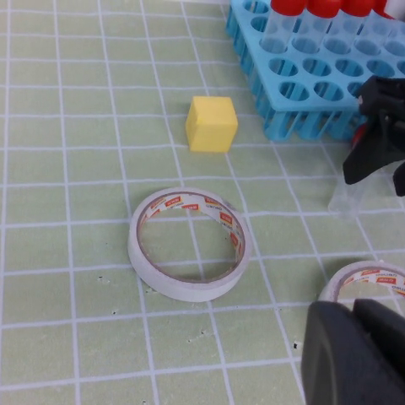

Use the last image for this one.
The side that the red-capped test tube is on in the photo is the right.
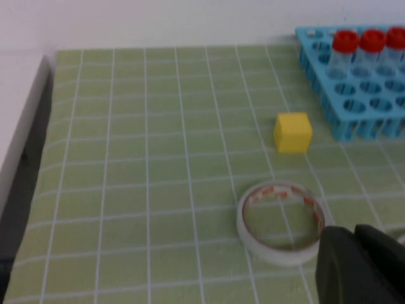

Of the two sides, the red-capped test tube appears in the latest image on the right.
